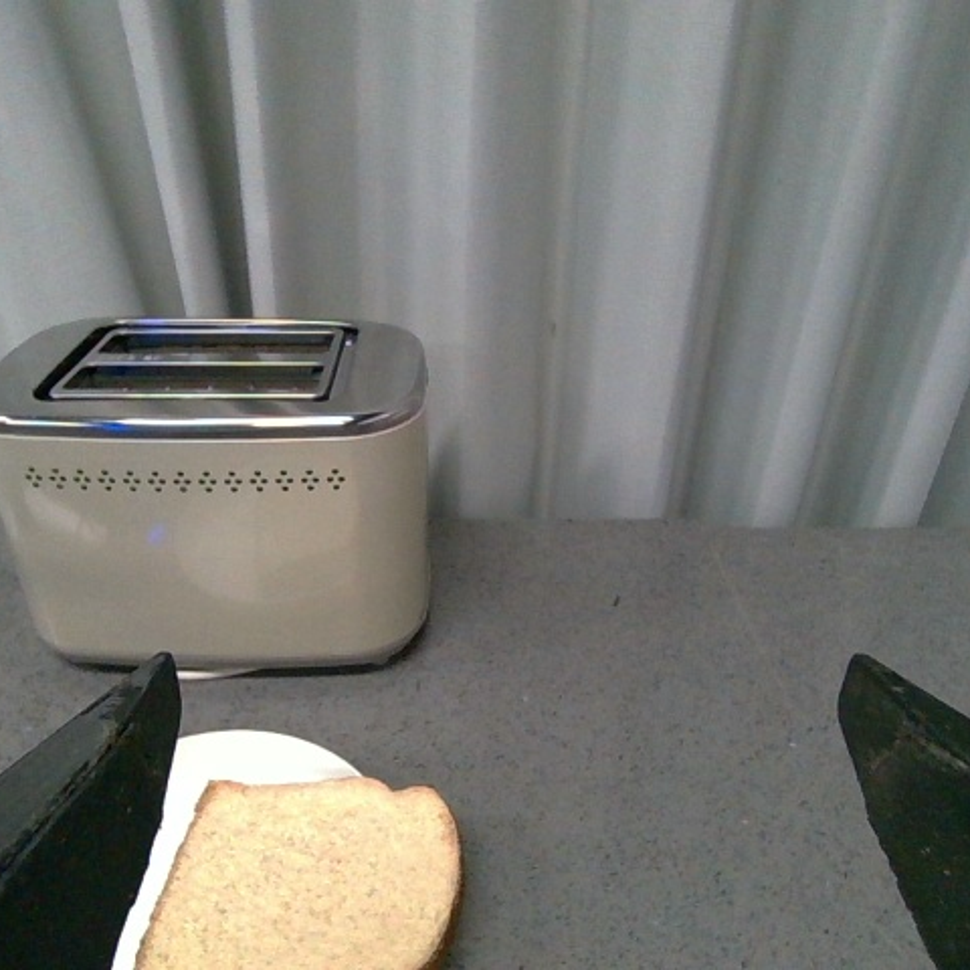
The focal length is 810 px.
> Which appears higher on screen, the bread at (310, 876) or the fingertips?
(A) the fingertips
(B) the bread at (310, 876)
A
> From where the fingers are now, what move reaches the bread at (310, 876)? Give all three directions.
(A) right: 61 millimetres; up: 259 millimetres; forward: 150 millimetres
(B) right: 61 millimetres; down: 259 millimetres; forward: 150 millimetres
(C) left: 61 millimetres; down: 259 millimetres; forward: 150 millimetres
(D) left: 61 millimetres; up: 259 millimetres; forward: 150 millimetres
C
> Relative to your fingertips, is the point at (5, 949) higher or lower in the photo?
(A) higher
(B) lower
B
